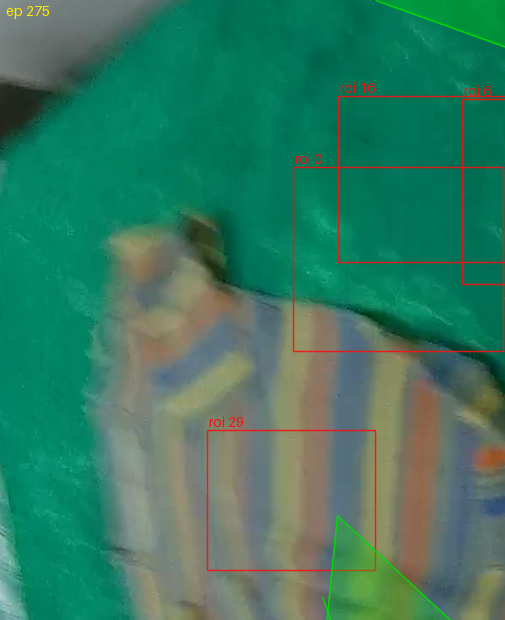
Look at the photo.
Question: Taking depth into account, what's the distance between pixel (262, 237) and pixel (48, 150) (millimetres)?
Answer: 548

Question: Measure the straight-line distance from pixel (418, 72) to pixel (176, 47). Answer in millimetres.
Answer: 300

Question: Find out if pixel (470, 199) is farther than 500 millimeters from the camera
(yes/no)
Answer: no

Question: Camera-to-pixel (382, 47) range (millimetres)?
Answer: 313

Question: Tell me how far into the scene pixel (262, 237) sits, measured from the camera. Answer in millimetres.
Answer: 390

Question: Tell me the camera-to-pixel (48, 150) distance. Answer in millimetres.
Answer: 774

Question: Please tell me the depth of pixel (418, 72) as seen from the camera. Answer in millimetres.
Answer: 295

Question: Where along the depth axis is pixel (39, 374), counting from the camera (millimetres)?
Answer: 766

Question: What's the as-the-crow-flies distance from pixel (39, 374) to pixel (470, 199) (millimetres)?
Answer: 683

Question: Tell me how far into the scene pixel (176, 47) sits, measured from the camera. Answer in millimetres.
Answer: 501

